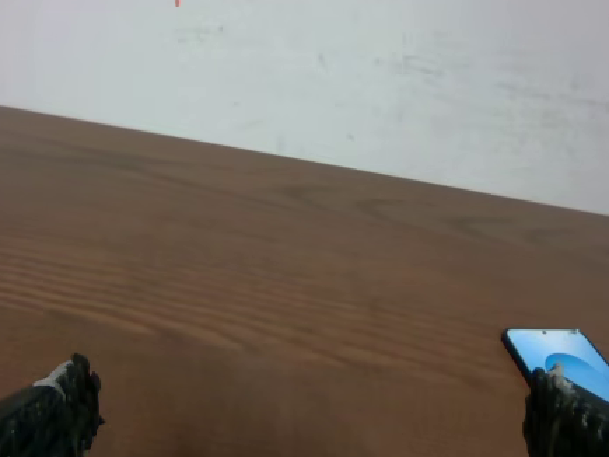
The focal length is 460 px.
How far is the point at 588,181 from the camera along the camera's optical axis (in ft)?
2.00

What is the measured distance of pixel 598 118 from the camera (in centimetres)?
56.7

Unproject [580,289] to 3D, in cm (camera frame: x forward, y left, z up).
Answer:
(45.2, -28.1, -6.2)

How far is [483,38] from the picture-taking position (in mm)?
530

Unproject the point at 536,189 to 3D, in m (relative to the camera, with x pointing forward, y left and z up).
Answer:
(0.622, -0.323, 0.053)

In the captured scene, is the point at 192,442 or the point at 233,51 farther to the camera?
the point at 233,51

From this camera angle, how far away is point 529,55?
1.757ft

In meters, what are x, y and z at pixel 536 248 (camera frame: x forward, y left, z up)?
(0.511, -0.266, -0.023)

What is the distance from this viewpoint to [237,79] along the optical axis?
0.58 metres

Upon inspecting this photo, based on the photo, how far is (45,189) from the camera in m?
0.46

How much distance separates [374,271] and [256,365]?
0.524ft

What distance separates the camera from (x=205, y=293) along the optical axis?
361 millimetres

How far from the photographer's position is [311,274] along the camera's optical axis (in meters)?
0.40

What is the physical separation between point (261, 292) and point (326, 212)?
0.527ft

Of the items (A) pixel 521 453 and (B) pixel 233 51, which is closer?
(A) pixel 521 453

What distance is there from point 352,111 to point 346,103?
1.3cm

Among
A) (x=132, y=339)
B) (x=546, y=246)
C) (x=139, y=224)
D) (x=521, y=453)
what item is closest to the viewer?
(x=521, y=453)

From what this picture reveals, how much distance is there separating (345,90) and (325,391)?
0.40 meters

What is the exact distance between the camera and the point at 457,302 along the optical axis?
1.317 feet

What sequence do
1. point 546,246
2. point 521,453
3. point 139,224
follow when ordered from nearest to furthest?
point 521,453 < point 139,224 < point 546,246

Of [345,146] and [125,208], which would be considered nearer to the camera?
[125,208]

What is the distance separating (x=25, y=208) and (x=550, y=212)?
2.020 feet

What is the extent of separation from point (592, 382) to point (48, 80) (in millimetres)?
678
